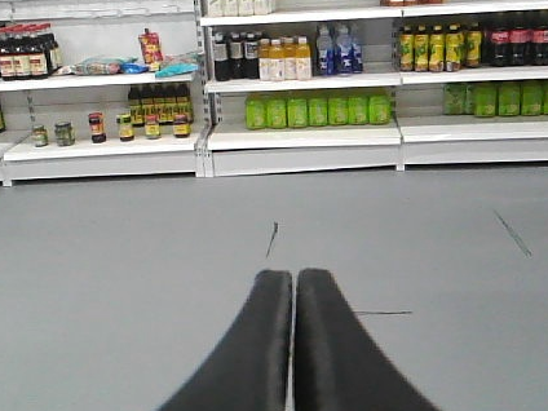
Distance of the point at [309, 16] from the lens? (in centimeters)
In this image, the depth of the point at [309, 16] is roughly 276 cm.
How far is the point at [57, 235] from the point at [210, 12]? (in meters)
A string stretched from the point at [57, 235] to the point at [210, 12] would measure 1.14 m.
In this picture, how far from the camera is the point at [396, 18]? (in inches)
In camera coordinates, the point at [396, 18] has a depth of 118 in.
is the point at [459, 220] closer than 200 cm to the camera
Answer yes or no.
no
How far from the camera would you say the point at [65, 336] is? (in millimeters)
From where the picture was taken, the point at [65, 336] is about 1835 mm away.
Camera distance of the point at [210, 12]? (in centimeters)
In camera coordinates, the point at [210, 12] has a depth of 277 cm.
